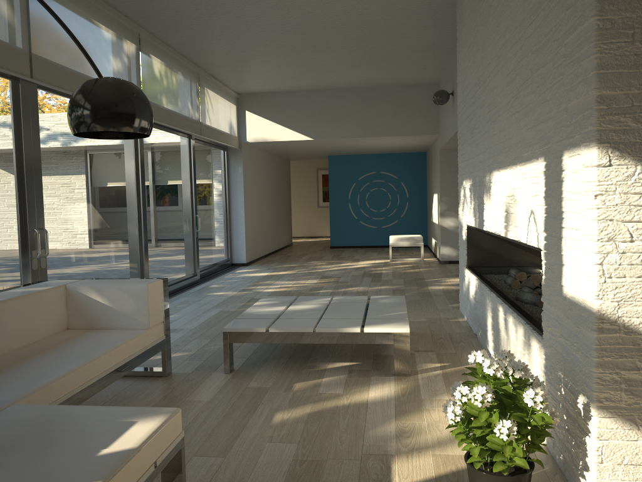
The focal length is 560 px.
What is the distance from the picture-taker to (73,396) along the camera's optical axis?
8.45 feet

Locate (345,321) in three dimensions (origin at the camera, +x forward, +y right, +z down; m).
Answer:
(3.79, 0.16, 0.59)

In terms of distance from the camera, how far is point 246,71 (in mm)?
8137

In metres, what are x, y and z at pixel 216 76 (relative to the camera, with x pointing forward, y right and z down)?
(8.40, -1.58, -2.38)

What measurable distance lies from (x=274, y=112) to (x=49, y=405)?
26.6 ft

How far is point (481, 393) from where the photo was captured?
1.85 meters

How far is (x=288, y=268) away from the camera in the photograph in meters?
9.49

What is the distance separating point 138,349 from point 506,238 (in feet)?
7.44

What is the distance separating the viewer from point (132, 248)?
5884 millimetres

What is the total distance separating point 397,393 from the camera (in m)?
3.22

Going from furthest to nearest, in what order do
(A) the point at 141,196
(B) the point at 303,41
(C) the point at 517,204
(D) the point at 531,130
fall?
(B) the point at 303,41 > (A) the point at 141,196 > (C) the point at 517,204 > (D) the point at 531,130

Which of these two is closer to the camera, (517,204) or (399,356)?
(517,204)

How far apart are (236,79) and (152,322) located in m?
6.01

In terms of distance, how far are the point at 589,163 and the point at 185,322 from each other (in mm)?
4233

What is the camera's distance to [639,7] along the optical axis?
70.8 inches

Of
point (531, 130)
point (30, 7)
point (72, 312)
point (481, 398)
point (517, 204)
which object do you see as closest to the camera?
point (481, 398)

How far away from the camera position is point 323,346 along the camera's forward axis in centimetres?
432

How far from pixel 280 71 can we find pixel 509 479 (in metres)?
7.17

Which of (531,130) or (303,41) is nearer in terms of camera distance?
(531,130)

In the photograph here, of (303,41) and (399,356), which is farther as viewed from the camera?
(303,41)

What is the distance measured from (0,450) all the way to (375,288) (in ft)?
18.4

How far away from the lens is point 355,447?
99.6 inches

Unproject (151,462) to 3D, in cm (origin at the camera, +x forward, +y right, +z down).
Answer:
(181, -55, 74)
